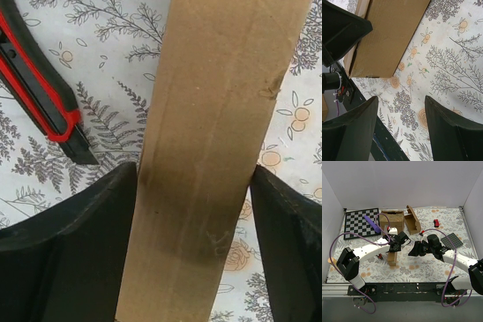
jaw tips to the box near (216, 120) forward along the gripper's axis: 0.3 inches
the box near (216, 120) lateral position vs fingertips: Right by 0.4 inches
